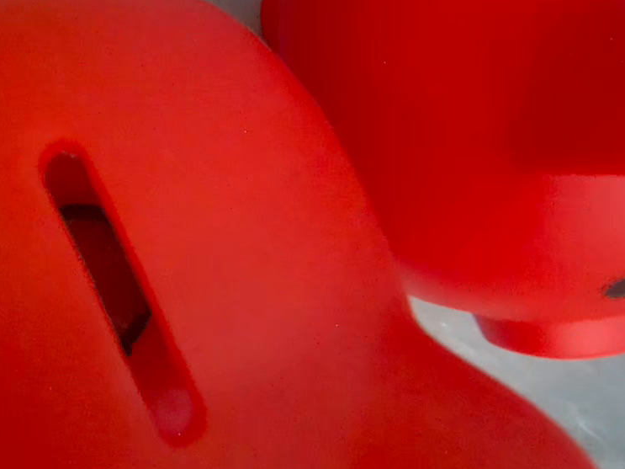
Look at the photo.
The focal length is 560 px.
From the camera's point of view, which is nearer: the spot at pixel x=419, y=130 or the spot at pixel x=166, y=245? the spot at pixel x=166, y=245
Compute the depth of the spot at pixel x=168, y=99 in camera coordinates. In millimeters, please. No need to be exact. 64 millimetres
Is the spot at pixel x=405, y=44 nearer the camera than the spot at pixel x=109, y=156, or is it the reverse? the spot at pixel x=109, y=156
distance from camera to the spot at pixel x=252, y=135? In millimeters, please. No need to be exact. 70 millimetres
In three-dimensional space, how far apart are the spot at pixel x=149, y=202 and the spot at pixel x=405, y=44? In millimeters, please. No need to be exact. 62 millimetres
Straight-line distance, the spot at pixel x=109, y=156 to the spot at pixel x=252, y=135? In millimeters, please. No need to be exact. 19 millimetres
